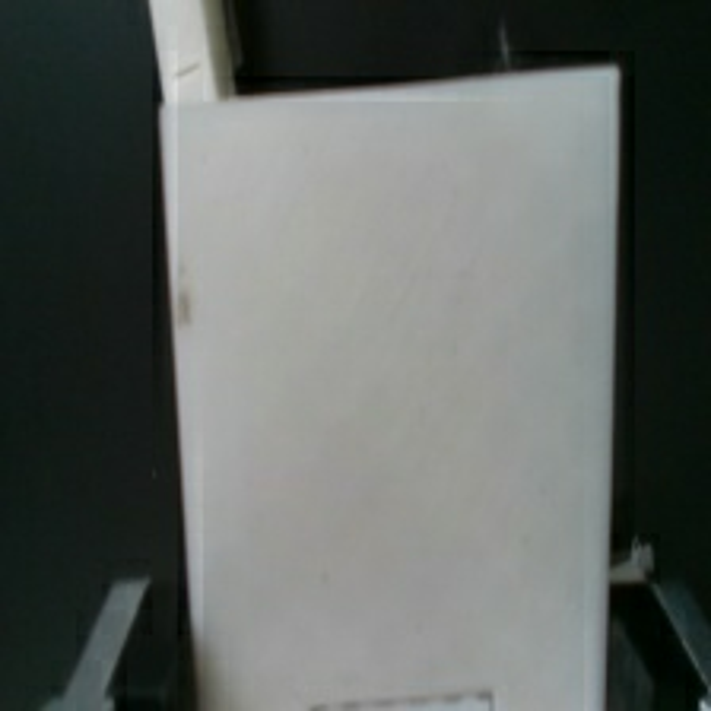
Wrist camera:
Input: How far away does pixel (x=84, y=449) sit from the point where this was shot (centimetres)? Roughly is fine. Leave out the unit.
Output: 25
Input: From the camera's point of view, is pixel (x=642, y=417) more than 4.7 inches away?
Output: yes
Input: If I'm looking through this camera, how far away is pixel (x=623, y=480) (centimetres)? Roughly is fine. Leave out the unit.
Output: 23
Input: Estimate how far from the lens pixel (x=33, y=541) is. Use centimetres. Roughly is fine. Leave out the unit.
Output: 26
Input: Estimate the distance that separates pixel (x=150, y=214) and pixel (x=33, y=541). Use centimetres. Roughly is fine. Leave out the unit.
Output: 12
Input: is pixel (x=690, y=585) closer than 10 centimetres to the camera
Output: no
